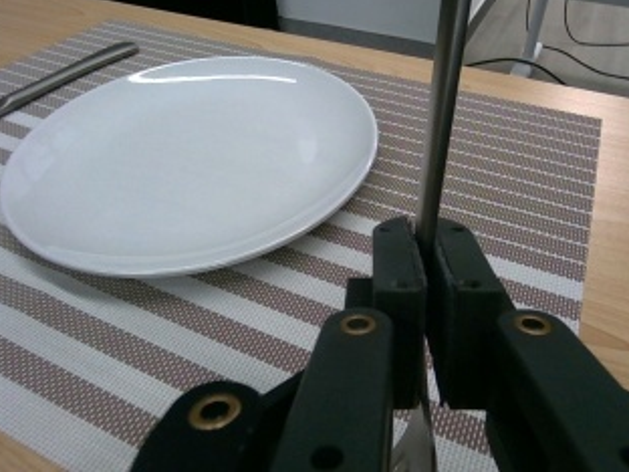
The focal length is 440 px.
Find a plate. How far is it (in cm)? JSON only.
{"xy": [190, 156], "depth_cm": 26.3}
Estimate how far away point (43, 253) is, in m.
0.189
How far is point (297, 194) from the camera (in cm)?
23.9
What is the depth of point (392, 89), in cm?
32.4
